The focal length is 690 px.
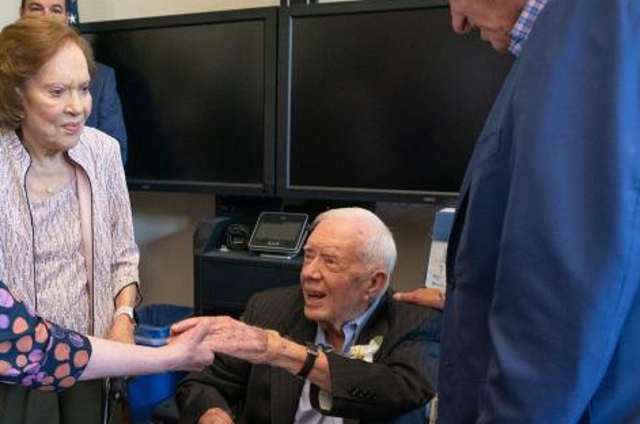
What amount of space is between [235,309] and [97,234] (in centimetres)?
116

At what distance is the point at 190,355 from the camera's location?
135 centimetres

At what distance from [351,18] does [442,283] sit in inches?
41.5

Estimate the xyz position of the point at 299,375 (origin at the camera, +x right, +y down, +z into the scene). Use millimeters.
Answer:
(-49, 370, 1542)

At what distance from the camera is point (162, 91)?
9.90ft

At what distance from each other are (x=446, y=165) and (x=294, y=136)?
1.99 feet

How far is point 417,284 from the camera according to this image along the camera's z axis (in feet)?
10.5

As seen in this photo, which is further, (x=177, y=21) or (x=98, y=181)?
(x=177, y=21)

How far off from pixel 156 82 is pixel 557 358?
2.48 m

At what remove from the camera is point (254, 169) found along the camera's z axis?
9.62 ft

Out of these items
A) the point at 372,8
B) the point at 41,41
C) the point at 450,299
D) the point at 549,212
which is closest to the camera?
the point at 549,212

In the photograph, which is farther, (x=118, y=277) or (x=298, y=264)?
(x=298, y=264)

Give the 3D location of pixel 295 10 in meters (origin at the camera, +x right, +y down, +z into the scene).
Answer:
(-0.11, -0.78, 2.74)

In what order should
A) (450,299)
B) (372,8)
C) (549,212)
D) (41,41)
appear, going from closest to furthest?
1. (549,212)
2. (450,299)
3. (41,41)
4. (372,8)

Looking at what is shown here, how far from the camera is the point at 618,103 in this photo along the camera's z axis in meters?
0.86

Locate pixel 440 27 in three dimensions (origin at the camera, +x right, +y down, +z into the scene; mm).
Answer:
(416, -658, 2626)

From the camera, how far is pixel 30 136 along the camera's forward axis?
5.43 feet

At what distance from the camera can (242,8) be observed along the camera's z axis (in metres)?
2.99

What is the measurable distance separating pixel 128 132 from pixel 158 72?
13.0 inches

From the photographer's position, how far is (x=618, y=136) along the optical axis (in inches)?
33.7

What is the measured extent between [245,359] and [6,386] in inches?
25.6

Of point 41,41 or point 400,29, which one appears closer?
point 41,41

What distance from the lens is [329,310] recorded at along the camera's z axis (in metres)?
1.70
